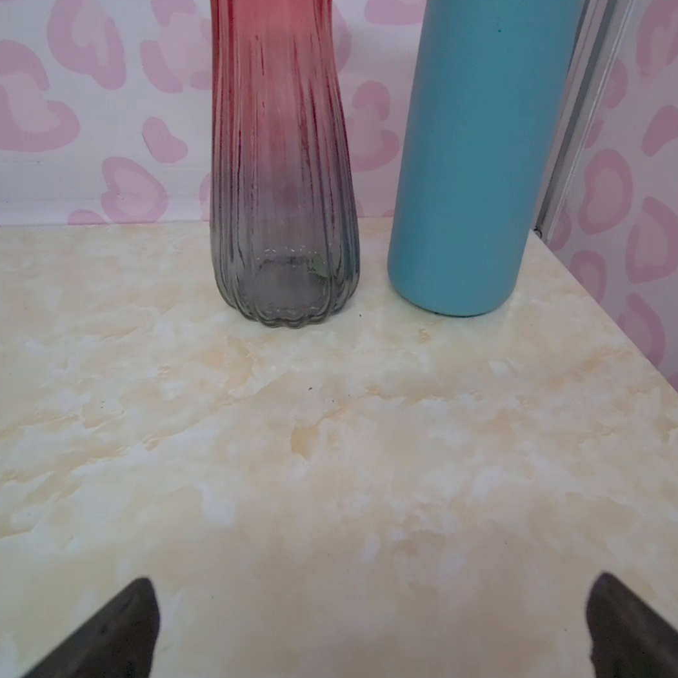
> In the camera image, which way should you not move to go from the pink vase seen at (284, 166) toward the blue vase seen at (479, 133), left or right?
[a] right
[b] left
[b]
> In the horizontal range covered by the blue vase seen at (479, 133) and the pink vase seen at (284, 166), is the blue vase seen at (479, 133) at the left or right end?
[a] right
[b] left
[a]
